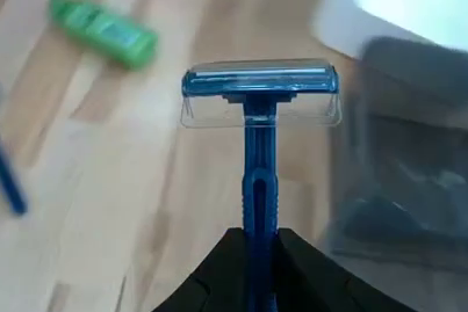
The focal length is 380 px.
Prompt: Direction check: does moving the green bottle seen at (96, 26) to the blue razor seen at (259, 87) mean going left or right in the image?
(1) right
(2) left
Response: 1

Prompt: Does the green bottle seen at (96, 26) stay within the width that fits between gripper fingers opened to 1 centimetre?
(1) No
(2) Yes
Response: 1

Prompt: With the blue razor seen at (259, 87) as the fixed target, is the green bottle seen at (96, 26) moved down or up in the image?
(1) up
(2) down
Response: 2

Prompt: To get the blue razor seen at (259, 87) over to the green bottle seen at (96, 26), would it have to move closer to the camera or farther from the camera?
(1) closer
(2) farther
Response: 2

